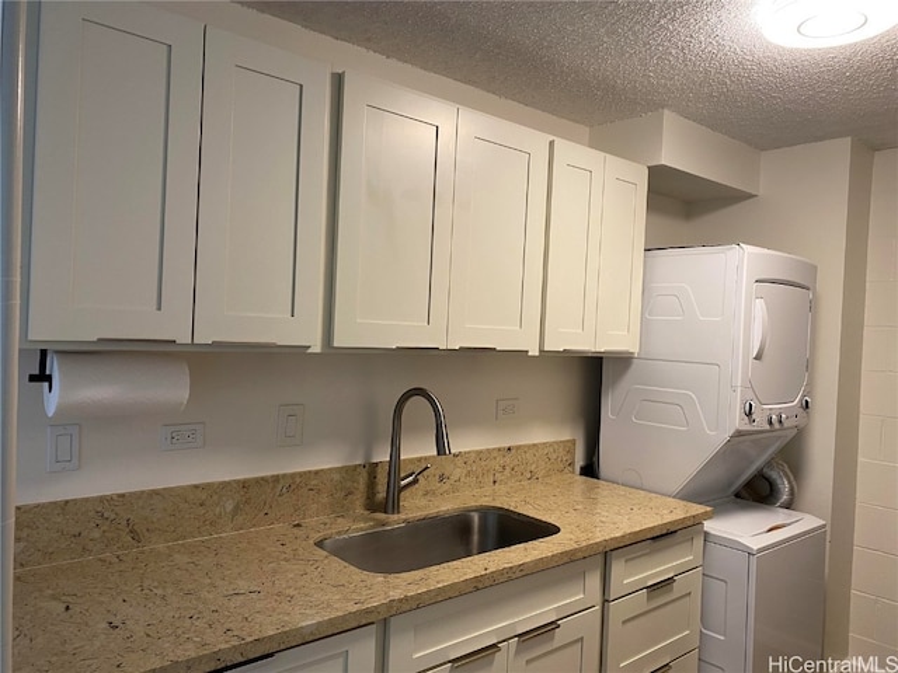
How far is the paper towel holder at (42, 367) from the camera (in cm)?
137.0
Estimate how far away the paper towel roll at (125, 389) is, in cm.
140.8
